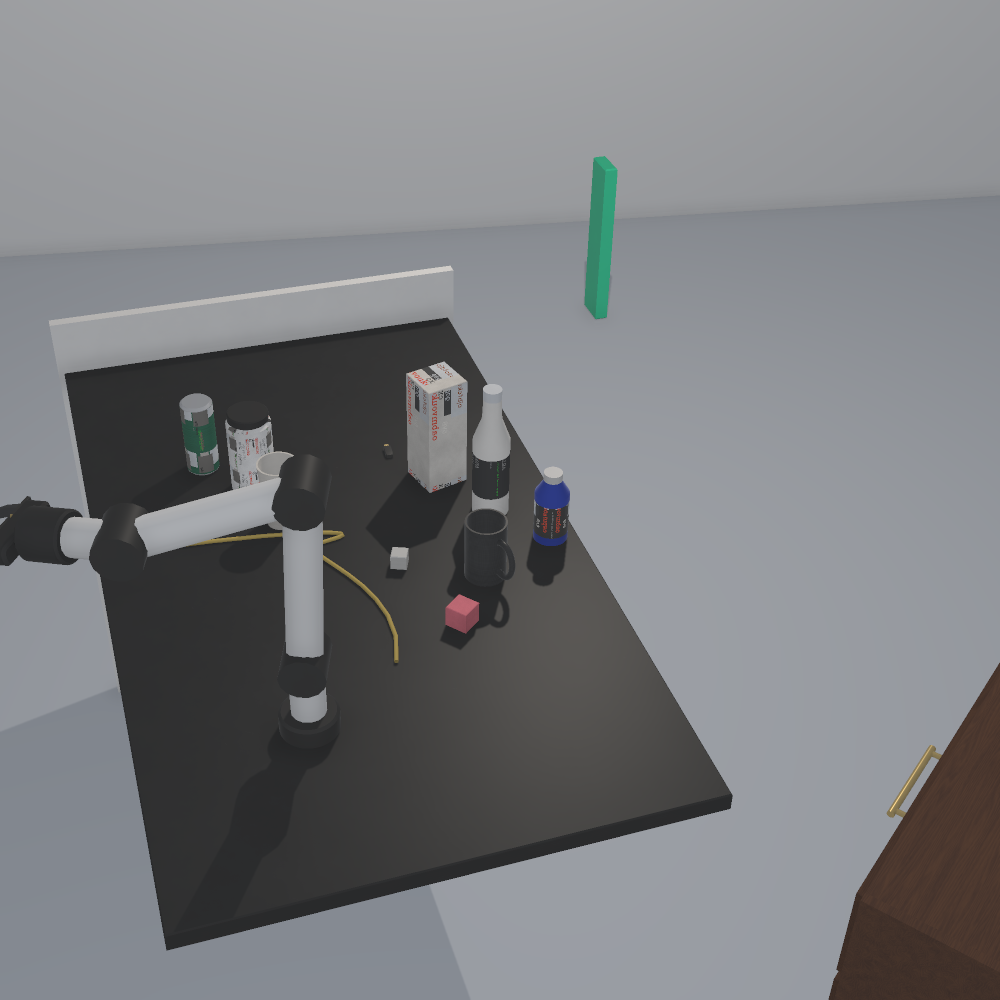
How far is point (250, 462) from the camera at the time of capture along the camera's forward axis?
92.94 inches

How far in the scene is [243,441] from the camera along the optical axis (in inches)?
91.96

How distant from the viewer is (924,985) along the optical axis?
1736 millimetres

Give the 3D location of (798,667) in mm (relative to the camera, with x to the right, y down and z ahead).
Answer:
(671, 376, 3298)

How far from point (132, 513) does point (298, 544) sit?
0.652 ft

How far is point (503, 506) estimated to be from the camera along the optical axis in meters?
2.38

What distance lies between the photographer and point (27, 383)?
164.02 inches

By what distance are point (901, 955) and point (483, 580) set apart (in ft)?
2.70

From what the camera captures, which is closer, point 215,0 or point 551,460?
point 551,460

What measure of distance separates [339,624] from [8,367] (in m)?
2.44

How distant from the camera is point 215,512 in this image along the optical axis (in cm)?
172.0

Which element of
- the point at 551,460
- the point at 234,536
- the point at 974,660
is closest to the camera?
the point at 234,536

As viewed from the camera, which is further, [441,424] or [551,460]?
[551,460]

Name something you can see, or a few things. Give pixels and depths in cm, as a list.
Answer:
- block (462, 613): 214.1 cm
- bottle (491, 455): 230.3 cm

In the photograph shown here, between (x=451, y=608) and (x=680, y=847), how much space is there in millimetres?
995

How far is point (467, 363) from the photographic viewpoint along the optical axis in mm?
2760

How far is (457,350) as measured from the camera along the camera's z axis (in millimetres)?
2797

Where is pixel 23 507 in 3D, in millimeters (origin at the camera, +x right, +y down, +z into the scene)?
(-581, 9, 1790)
